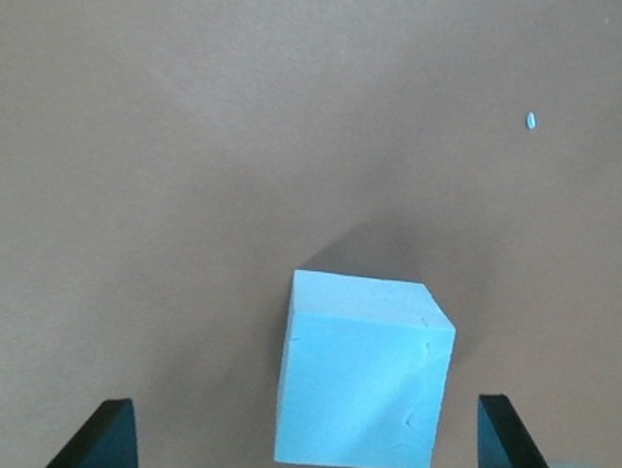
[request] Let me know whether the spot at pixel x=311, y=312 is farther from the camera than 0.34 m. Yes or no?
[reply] No.
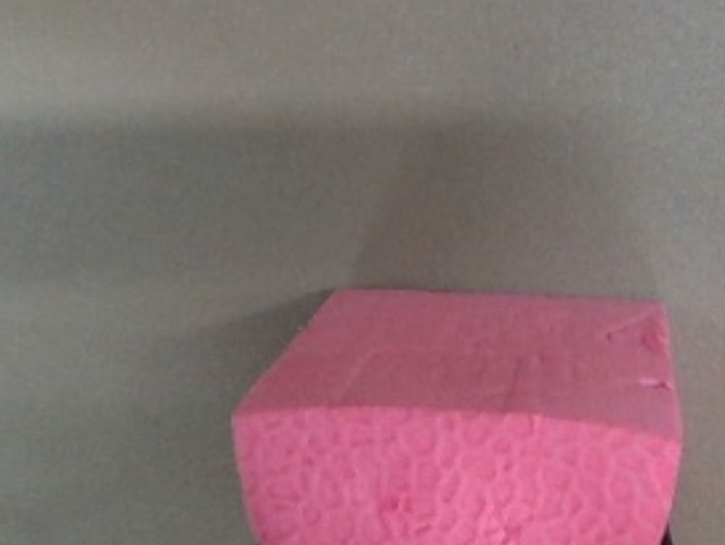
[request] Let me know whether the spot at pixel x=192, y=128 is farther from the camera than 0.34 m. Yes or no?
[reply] No.
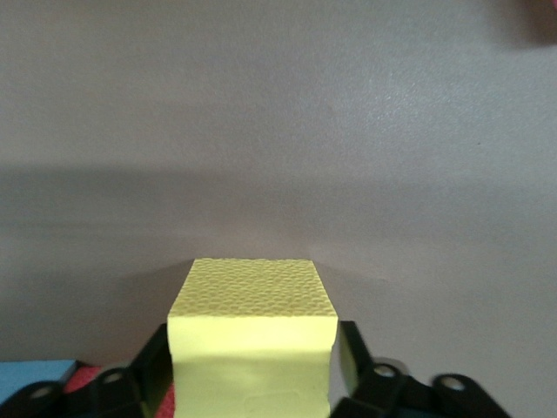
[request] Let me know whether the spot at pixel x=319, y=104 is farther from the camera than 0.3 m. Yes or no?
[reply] No.
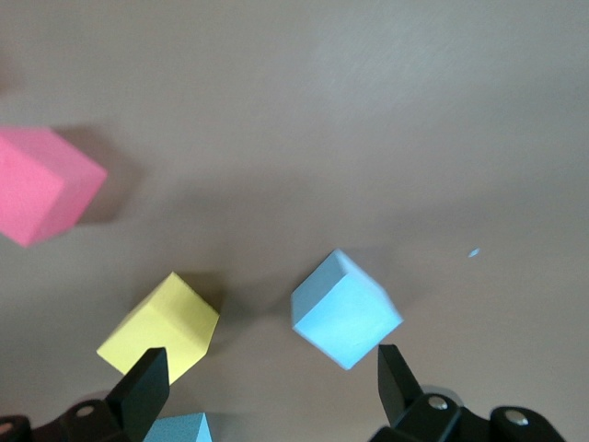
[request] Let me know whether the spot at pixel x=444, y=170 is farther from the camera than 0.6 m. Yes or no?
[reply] No.
